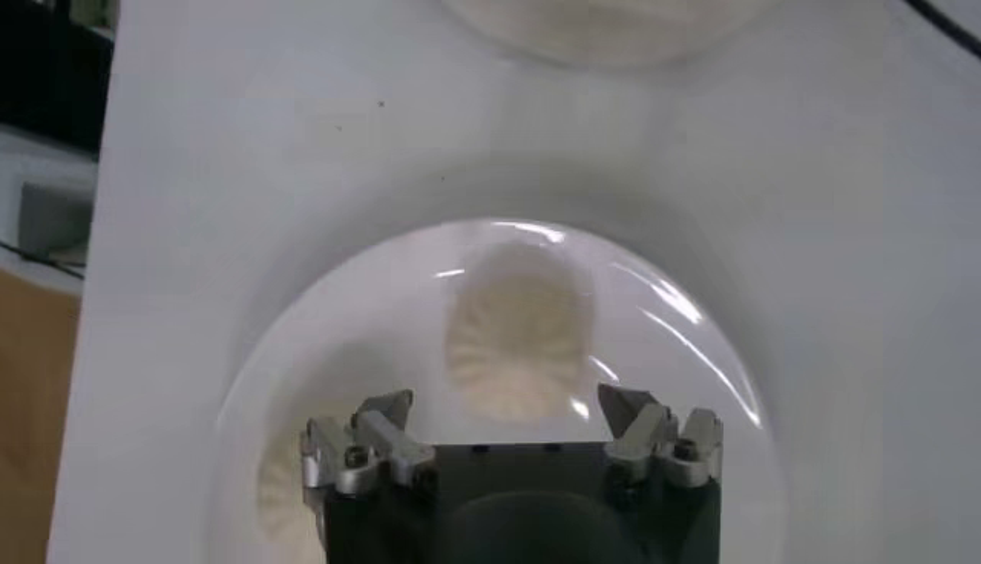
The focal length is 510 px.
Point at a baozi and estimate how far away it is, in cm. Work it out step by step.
Location: (517, 345)
Opposite edges: (511, 418), (525, 250)
Apparent size = sqrt((525 - 511)^2 + (418 - 250)^2) = 169 px
True size ≈ 9.8 cm
Depth = focal length * true size / apparent size = 510 * 9.8 / 169 = 29.6 cm
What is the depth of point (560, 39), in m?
0.31
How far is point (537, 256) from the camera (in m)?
0.29
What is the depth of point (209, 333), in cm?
29.7
